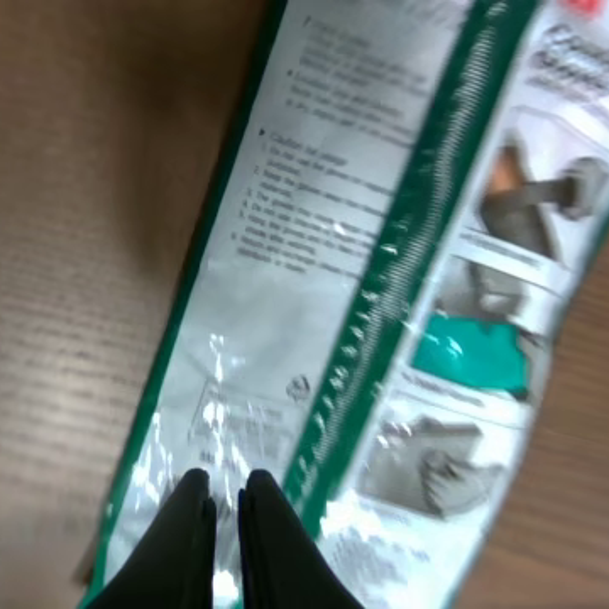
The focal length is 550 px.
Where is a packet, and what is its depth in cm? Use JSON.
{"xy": [449, 120], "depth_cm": 16.3}
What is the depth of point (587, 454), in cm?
21.3
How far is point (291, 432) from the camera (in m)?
0.181
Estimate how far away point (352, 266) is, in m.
0.174
